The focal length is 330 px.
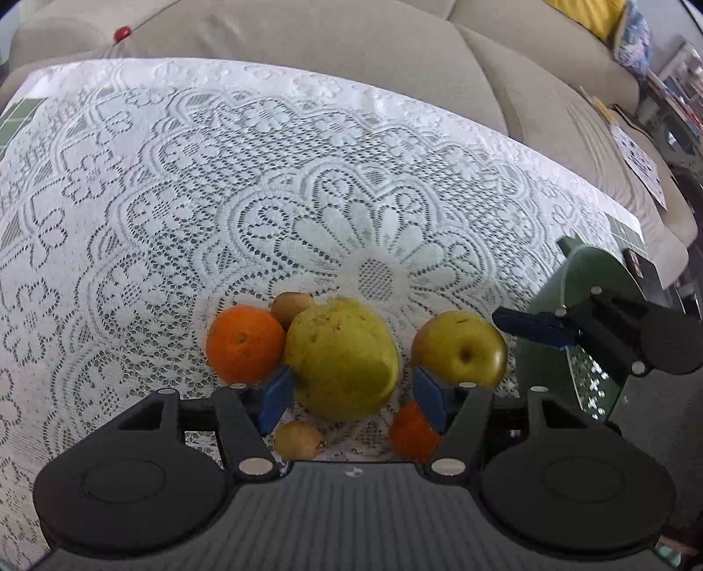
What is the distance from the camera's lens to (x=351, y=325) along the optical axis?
0.16 meters

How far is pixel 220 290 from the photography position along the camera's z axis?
0.689 feet

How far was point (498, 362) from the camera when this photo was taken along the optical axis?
177mm

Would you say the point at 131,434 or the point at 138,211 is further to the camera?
the point at 138,211

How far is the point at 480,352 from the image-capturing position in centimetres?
17.6

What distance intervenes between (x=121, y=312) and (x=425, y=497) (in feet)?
0.71

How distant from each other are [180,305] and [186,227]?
6.1 cm

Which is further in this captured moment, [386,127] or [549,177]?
[549,177]

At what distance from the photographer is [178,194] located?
0.753 feet

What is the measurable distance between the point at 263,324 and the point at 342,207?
5.32 inches

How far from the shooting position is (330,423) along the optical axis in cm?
19.7

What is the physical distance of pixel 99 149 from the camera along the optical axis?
0.22m

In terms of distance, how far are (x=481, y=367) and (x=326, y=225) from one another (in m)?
0.16

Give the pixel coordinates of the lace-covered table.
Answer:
(175,197)

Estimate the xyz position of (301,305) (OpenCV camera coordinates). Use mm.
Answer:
(-32, 7, 201)

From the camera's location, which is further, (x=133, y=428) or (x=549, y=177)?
(x=549, y=177)

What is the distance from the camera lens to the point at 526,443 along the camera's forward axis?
6.3cm

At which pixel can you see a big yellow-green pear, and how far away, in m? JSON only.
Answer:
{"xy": [343, 351], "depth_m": 0.155}

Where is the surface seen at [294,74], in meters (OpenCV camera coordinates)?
(-0.073, -0.274, 0.339)
